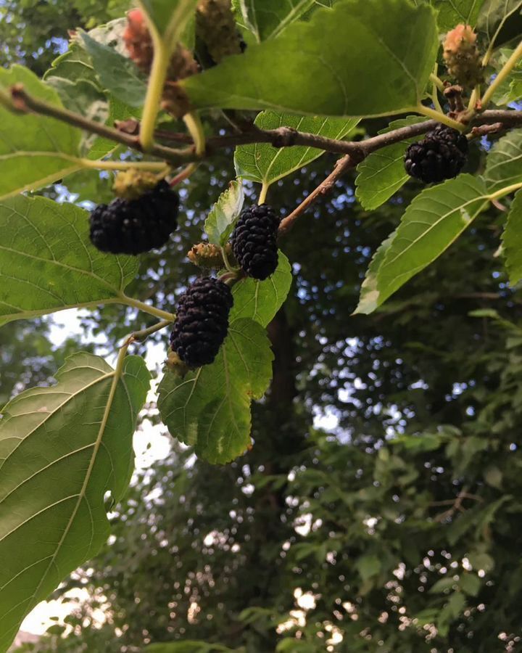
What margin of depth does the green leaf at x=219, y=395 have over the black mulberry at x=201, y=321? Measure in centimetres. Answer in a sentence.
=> How much farther the green leaf at x=219, y=395 is than the black mulberry at x=201, y=321 from the camera: 4 cm.
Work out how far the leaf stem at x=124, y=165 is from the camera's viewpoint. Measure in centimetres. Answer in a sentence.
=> The distance between the camera and the leaf stem at x=124, y=165 comes out to 19 cm.
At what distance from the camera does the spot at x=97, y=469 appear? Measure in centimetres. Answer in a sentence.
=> From the viewpoint of this photo, the spot at x=97, y=469 is 27 cm away.
